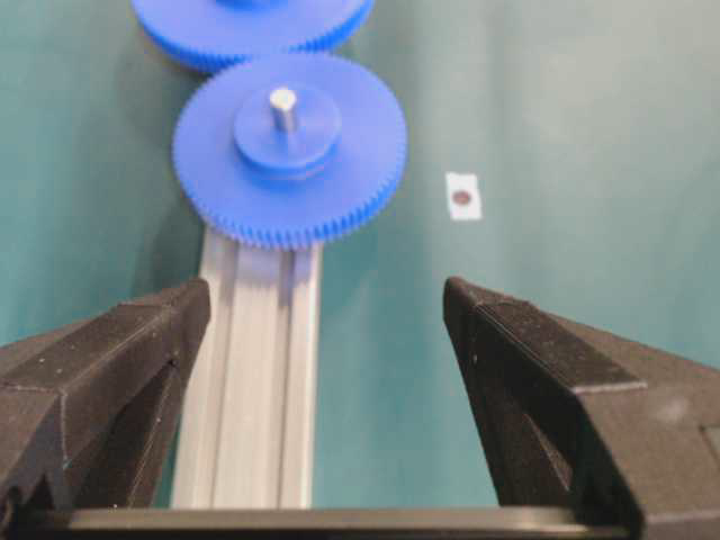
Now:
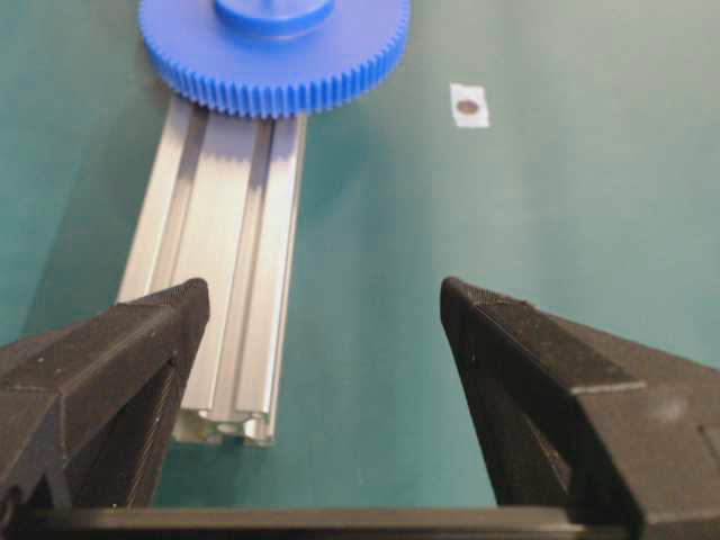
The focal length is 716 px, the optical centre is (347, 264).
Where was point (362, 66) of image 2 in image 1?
[365, 202]
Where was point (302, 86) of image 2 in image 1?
[315, 225]
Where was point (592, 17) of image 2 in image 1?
[577, 88]
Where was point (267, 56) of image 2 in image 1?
[286, 197]
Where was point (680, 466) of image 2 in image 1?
on the gripper
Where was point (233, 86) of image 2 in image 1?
[258, 230]
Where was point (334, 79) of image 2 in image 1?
[342, 217]
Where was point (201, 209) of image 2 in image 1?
[241, 332]
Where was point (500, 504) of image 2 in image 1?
on the gripper
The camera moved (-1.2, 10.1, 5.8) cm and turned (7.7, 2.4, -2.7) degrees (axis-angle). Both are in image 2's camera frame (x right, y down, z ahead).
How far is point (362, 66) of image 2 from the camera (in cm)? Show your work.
Same point in image 1: (365, 202)
Lens distortion: small
With the camera's turn undone = (365, 202) rotated by (-7.7, -2.4, 2.7) degrees = (336, 299)
Shift in y = 299 - 66 = 233 px
Pixels from centre = 299 - 264 = 35 px
Depth = (focal length * move down - pixels from centre * move ahead) / shift = (716 * 10.1 - 35 * 5.8) / 233 = (7231.6 - 203) / 233 = 7028.6 / 233 = 30.2 cm
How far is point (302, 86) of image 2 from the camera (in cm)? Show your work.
Same point in image 1: (315, 225)
Lens distortion: small
With the camera's turn undone = (315, 225) rotated by (-7.7, -2.4, 2.7) degrees = (284, 319)
Shift in y = 319 - 86 = 233 px
Pixels from centre = 319 - 264 = 55 px
Depth = (focal length * move down - pixels from centre * move ahead) / shift = (716 * 10.1 - 55 * 5.8) / 233 = (7231.6 - 319) / 233 = 6912.6 / 233 = 29.7 cm
